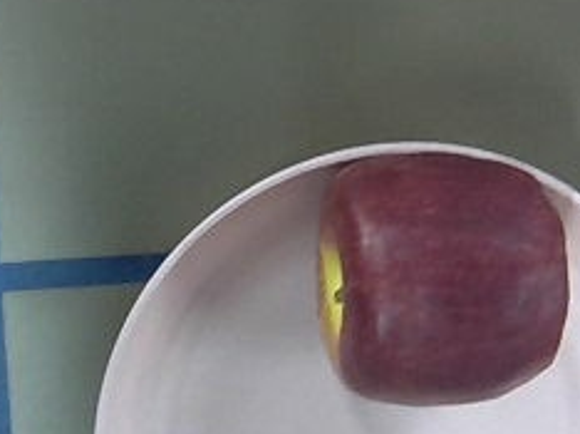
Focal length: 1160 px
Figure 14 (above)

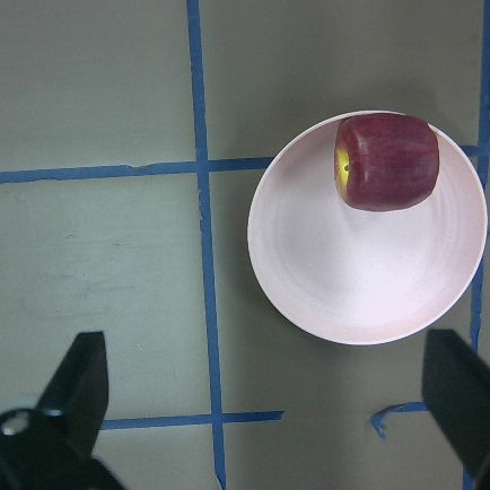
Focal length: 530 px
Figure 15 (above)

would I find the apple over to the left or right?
right
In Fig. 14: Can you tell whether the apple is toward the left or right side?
right
